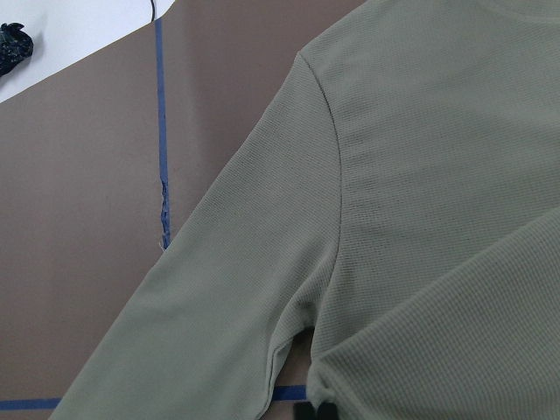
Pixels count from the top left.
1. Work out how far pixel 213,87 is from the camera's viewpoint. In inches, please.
15.8 inches
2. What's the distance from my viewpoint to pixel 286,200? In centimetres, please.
33.6 centimetres
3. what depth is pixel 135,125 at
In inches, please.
17.3 inches
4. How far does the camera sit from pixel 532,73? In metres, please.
0.274 metres
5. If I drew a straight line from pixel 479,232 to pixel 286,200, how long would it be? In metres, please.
0.146 metres
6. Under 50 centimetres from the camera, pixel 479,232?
yes
